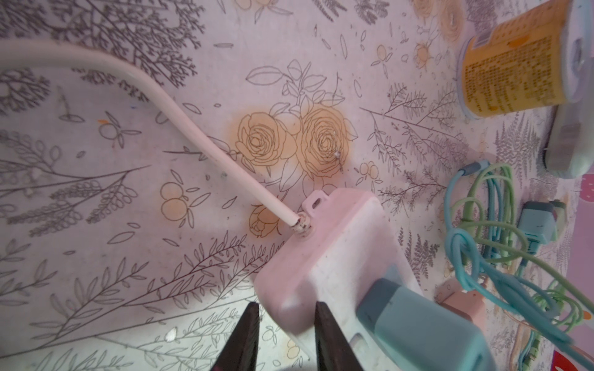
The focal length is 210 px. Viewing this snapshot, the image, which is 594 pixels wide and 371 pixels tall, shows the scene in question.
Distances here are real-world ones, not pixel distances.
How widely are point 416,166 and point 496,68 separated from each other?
0.317ft

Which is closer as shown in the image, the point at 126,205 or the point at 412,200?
the point at 126,205

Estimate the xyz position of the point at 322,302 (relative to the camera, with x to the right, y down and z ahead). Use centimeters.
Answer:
(1.5, 4.4, 9.1)

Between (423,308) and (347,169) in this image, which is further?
(347,169)

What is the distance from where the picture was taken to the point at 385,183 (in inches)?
6.25

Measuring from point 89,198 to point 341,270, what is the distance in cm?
11.0

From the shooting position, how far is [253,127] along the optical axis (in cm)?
10.7

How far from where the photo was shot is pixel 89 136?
0.078 m

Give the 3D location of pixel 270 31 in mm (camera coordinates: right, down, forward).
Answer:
(-9, -78, 107)

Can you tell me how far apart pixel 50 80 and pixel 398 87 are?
189 mm

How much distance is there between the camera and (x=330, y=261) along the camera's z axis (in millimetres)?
99

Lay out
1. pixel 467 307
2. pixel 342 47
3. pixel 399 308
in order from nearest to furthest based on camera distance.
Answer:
pixel 399 308 < pixel 342 47 < pixel 467 307

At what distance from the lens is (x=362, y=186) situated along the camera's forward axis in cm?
14.8

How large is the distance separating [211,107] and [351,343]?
133 mm

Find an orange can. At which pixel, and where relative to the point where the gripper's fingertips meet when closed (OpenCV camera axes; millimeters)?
[510,70], offset (176, -142, 70)

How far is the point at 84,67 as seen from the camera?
7.5 cm

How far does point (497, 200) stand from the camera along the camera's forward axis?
9.98 inches

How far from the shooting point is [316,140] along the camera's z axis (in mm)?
126
